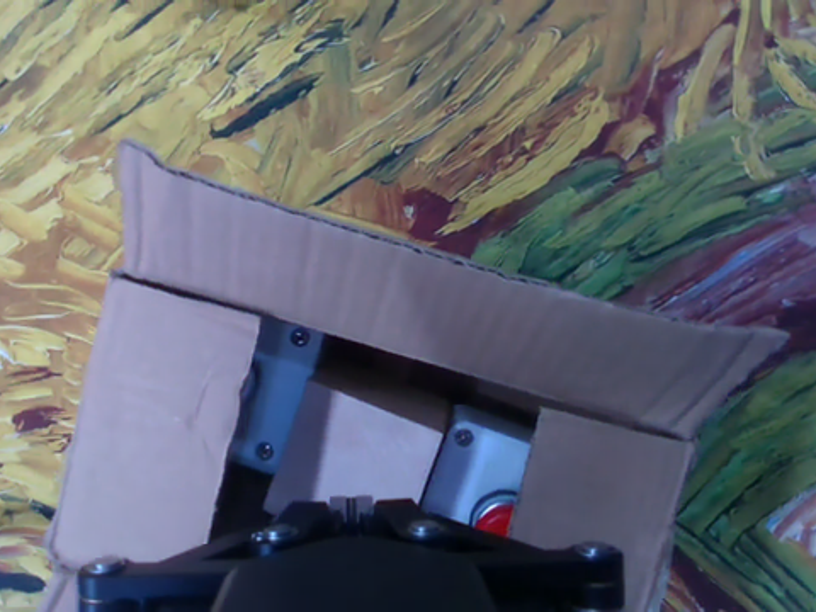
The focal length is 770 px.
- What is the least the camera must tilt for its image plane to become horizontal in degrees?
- 4 deg
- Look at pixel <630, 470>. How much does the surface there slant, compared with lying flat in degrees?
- 35 deg
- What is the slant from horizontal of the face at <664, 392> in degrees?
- 39 deg
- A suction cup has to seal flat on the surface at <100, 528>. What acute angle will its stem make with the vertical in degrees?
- 1 deg
